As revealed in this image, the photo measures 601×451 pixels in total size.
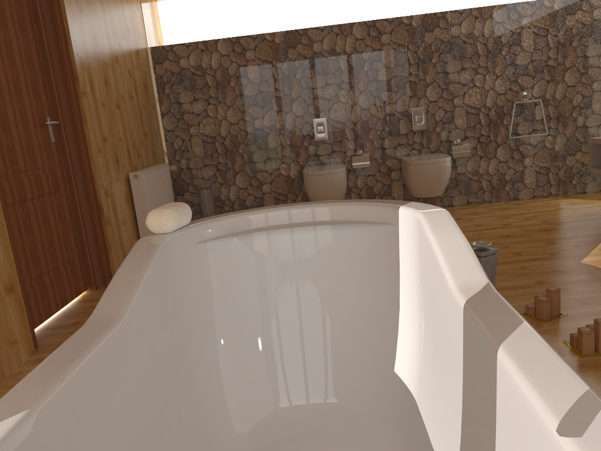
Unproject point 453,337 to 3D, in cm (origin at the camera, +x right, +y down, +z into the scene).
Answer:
(32, 24, 109)

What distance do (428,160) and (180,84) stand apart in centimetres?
229

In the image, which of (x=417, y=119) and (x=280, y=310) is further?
(x=417, y=119)

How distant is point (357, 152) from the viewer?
4724mm

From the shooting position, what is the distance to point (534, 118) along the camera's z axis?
15.1 ft

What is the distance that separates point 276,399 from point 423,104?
141 inches

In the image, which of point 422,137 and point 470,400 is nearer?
point 470,400

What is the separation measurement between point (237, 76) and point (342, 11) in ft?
3.50

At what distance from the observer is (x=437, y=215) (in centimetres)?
137

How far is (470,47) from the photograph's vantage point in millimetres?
4507

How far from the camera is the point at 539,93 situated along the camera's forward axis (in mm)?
4562

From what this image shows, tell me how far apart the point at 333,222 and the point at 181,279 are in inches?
19.6

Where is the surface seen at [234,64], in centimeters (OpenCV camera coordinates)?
(-59, -143, 462)

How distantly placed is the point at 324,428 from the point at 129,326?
735mm

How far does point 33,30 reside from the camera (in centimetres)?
306

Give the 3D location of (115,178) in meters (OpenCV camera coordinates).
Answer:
(-1.30, -0.33, 3.65)

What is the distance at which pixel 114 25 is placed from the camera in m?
3.90

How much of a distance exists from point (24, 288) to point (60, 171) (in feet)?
2.64

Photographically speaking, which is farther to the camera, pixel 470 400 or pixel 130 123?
pixel 130 123

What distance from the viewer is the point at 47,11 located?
3092 millimetres

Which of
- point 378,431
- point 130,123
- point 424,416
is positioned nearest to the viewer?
point 424,416

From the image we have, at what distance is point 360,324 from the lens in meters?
1.65

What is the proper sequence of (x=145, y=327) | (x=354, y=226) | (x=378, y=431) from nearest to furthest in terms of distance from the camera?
(x=145, y=327), (x=378, y=431), (x=354, y=226)
